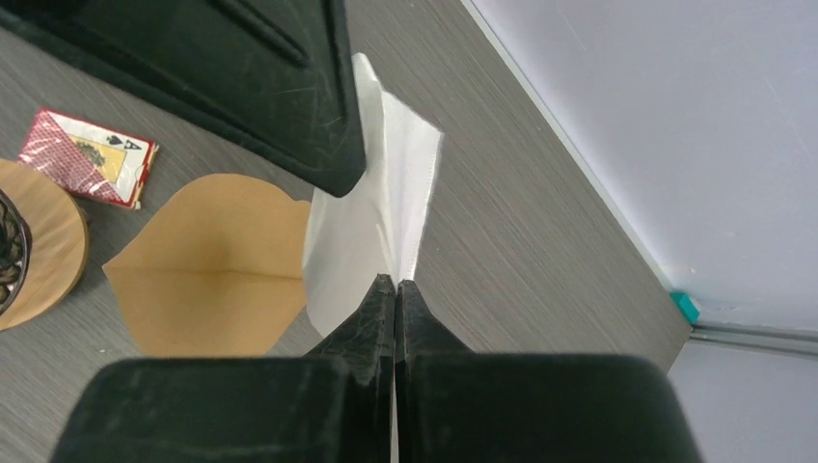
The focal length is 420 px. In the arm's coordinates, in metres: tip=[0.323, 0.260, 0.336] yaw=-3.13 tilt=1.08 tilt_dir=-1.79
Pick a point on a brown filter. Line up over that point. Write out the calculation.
Brown filter: at (205, 272)
Going straight down, the gripper lands at: (278, 298)
Offset right in the picture: about -0.067 m
Offset up in the picture: about 0.015 m
Picture right, in the arm's axes = (cos(yaw), sin(yaw)) = (cos(-3.13), sin(-3.13)) = (-1.000, -0.012)
Picture up, in the arm's axes = (-sin(yaw), cos(yaw)) = (0.012, -1.000)
Move = offset right * picture right + offset up * picture up = -0.067 * (-1.000, -0.012) + 0.015 * (0.012, -1.000) = (0.067, -0.014) m
Goal = tip + move = (0.323, 0.260) + (0.067, -0.014) = (0.390, 0.246) m
Distance to move = sqrt(0.067^2 + (-0.014)^2) = 0.068 m
Lined up before the move (within 0.02 m)? 0.068 >= 0.02, so no
